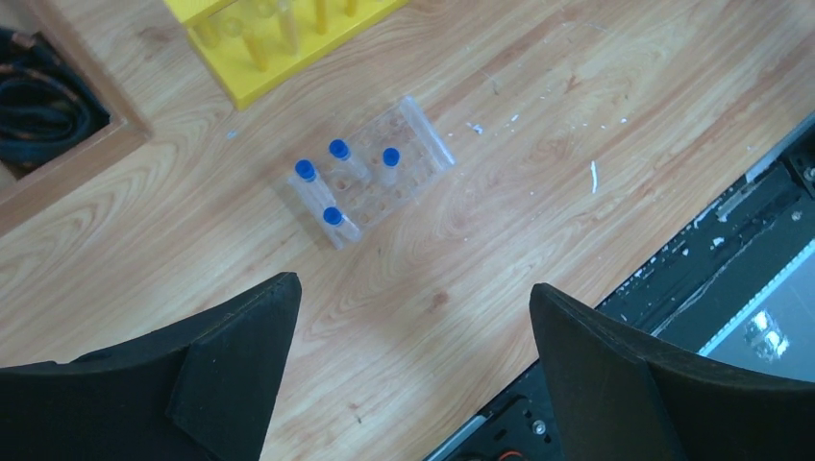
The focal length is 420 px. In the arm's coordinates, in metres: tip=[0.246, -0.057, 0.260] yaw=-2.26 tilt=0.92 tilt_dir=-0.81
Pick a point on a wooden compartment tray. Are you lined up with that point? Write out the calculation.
Wooden compartment tray: pixel (58, 115)
Spot straight below the gripper: (373, 264)
Error right in the image ≈ -0.240 m
Error up in the image ≈ 0.108 m
Image right, in the arm's axes = (cos(yaw), sin(yaw)) = (cos(-2.26), sin(-2.26)) = (-0.636, -0.772)
Image up, in the arm's axes = (-sin(yaw), cos(yaw)) = (0.772, -0.636)
Move = error right × image right + error up × image up = -0.240 × (-0.636, -0.772) + 0.108 × (0.772, -0.636) = (0.236, 0.117) m
Goal = tip + move = (0.246, -0.057) + (0.236, 0.117) = (0.482, 0.060) m
Length of the move = √(0.236² + 0.117²) = 0.263 m
Lined up (within 0.02 m)? 0.263 ≥ 0.02, so no
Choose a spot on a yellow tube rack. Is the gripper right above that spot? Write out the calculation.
Yellow tube rack: pixel (280, 38)
Spot straight below the gripper: (373, 264)
Error right in the image ≈ -0.089 m
Error up in the image ≈ 0.200 m
Image right, in the arm's axes = (cos(yaw), sin(yaw)) = (cos(-2.26), sin(-2.26)) = (-0.636, -0.772)
Image up, in the arm's axes = (-sin(yaw), cos(yaw)) = (0.772, -0.636)
Move = error right × image right + error up × image up = -0.089 × (-0.636, -0.772) + 0.200 × (0.772, -0.636) = (0.211, -0.058) m
Goal = tip + move = (0.246, -0.057) + (0.211, -0.058) = (0.457, -0.115) m
Length of the move = √(0.211² + (-0.058)²) = 0.219 m
Lined up (within 0.02 m)? 0.219 ≥ 0.02, so no
